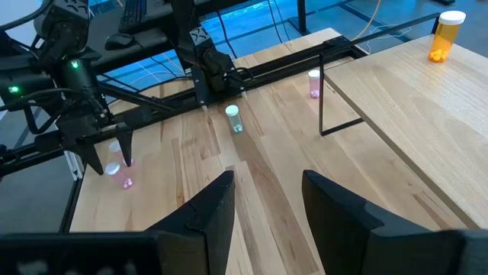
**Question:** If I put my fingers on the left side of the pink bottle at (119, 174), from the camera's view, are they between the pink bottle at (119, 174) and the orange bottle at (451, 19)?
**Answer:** no

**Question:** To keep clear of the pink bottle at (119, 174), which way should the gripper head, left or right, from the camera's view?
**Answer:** right

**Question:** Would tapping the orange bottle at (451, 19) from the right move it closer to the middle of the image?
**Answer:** yes

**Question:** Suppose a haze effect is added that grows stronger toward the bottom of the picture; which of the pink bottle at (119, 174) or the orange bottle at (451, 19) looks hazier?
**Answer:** the pink bottle

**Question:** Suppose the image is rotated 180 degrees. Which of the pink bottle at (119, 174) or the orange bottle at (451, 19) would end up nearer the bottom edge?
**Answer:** the orange bottle

